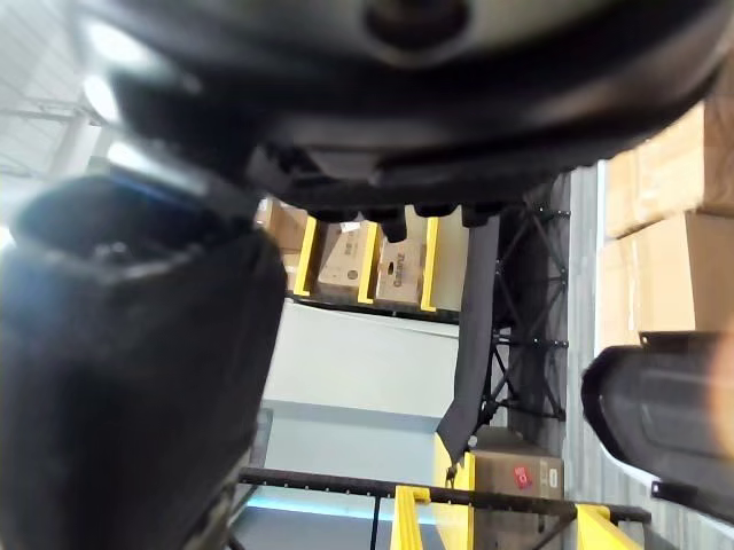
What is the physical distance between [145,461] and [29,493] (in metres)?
0.012

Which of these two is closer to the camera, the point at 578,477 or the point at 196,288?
the point at 196,288

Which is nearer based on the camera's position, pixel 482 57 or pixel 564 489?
pixel 482 57

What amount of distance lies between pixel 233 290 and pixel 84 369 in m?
0.021

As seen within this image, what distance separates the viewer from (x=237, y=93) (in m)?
0.048

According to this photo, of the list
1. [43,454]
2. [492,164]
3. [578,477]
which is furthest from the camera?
[578,477]

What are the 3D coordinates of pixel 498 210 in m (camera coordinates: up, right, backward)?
(0.019, 0.034, -0.094)

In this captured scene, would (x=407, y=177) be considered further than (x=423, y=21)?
Yes

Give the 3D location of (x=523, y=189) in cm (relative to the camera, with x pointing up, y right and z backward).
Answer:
(1.9, 3.1, -7.2)

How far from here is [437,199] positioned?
0.073 meters

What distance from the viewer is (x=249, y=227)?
61mm

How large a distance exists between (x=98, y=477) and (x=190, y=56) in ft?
0.182

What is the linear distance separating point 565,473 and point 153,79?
1739mm

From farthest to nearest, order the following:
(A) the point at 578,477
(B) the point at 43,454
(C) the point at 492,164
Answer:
(A) the point at 578,477 > (C) the point at 492,164 > (B) the point at 43,454

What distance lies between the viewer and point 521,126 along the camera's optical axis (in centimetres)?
5.3

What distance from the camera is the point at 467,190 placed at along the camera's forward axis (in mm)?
71

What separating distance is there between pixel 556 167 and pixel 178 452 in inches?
3.10

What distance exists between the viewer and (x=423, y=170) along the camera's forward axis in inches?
2.41

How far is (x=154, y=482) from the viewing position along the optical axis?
0.162 feet

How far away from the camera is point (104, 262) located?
0.143 ft

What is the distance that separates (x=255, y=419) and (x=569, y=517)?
1.296 metres

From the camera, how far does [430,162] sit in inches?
2.34

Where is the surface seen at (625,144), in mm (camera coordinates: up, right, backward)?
(23, 43, -58)
